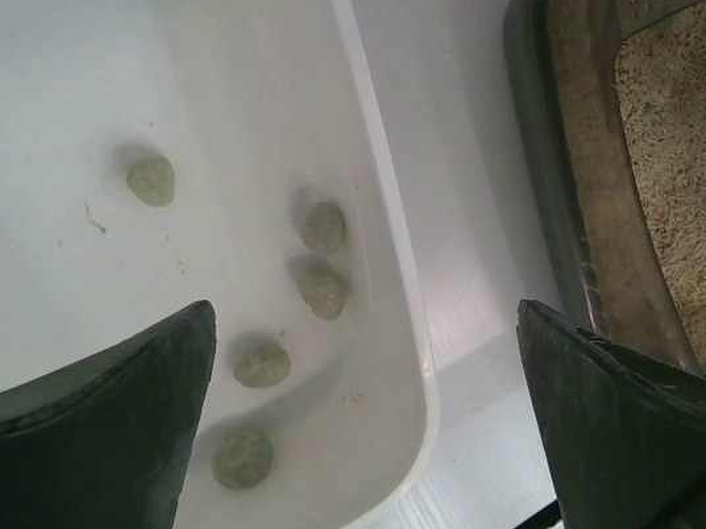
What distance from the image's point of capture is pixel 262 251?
0.302 metres

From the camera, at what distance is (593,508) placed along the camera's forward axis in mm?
99

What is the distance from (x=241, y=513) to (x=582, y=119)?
0.931ft

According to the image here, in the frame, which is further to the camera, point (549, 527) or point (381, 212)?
point (549, 527)

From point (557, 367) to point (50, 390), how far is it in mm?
101

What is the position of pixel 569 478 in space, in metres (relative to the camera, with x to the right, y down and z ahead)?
(0.047, 0.047, 0.111)

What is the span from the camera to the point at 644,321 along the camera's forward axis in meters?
0.269

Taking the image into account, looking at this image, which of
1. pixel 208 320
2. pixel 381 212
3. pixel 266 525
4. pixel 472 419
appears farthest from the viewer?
pixel 472 419

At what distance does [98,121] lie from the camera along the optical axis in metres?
0.266

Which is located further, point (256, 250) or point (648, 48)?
point (648, 48)

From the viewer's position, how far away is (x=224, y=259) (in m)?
0.298

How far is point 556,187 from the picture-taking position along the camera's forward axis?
0.915 feet

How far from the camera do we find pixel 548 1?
0.804 ft

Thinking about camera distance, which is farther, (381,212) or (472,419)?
(472,419)

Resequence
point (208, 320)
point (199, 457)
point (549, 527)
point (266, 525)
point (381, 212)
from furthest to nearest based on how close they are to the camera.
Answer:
point (549, 527) > point (199, 457) > point (266, 525) > point (381, 212) > point (208, 320)

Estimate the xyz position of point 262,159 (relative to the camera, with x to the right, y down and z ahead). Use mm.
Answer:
(-51, -59, 291)

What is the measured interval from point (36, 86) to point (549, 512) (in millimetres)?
453

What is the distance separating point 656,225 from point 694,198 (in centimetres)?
3.4

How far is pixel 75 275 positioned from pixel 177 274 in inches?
2.03

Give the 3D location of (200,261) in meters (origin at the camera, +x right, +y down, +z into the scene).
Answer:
(-0.086, -0.002, 0.294)

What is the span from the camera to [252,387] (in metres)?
0.309

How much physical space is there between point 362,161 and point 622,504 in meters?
0.183

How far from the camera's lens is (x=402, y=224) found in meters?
0.238
